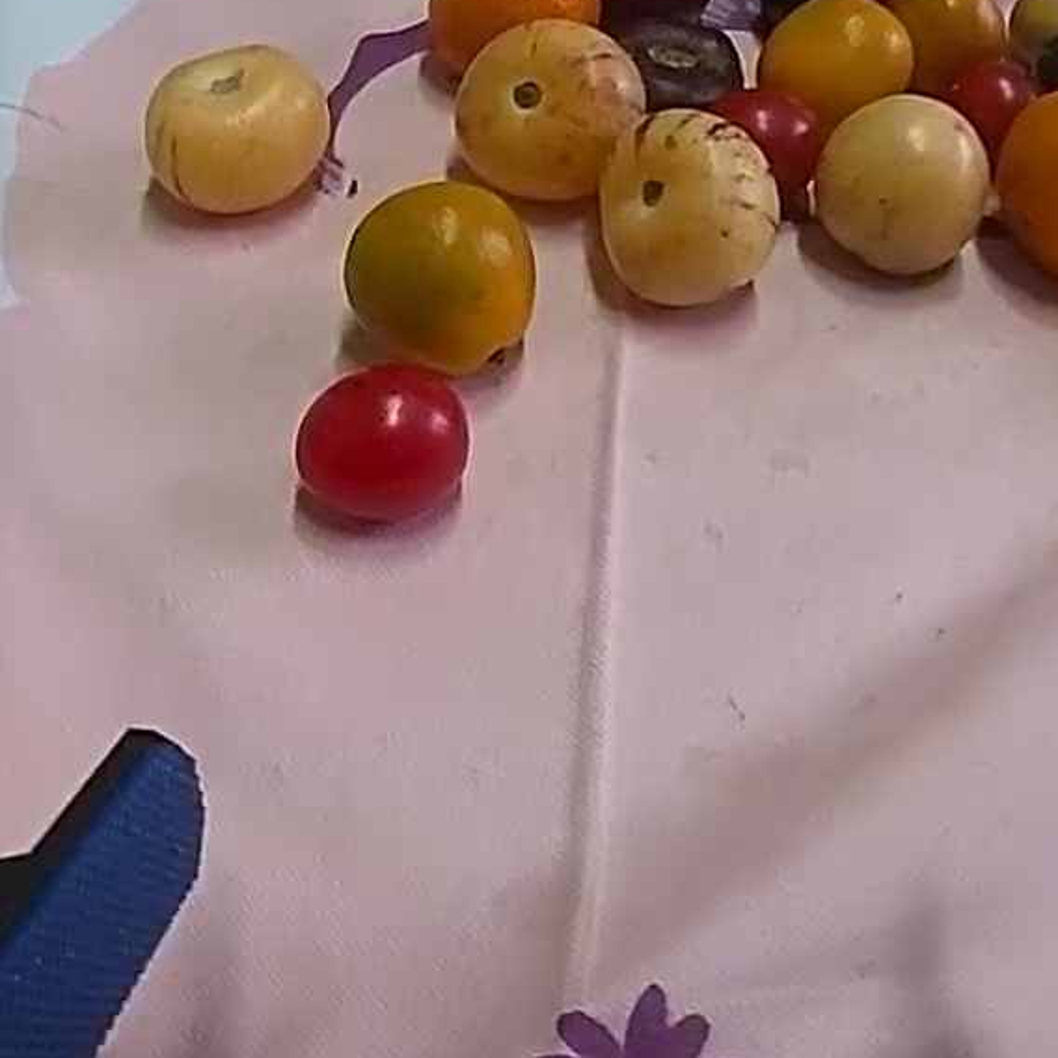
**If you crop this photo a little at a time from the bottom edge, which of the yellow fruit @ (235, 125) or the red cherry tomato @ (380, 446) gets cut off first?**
the red cherry tomato

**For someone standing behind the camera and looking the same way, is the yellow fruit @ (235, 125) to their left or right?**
left

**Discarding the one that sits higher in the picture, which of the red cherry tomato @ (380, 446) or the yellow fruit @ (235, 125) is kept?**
the red cherry tomato

